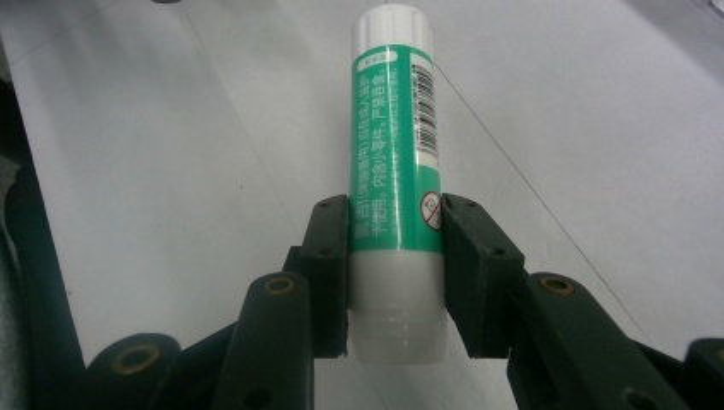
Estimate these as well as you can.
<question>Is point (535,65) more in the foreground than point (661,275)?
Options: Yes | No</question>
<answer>No</answer>
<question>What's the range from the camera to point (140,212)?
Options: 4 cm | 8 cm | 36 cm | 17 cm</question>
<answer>17 cm</answer>
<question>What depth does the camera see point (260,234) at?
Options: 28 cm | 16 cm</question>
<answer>16 cm</answer>
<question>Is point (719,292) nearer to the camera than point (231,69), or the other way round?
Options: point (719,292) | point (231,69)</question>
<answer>point (719,292)</answer>
